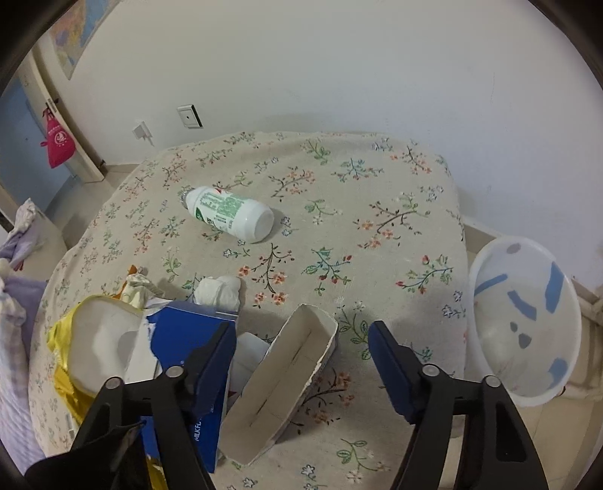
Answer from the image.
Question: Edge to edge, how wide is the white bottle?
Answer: 0.036 metres.

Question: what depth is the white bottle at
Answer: 0.196 metres.

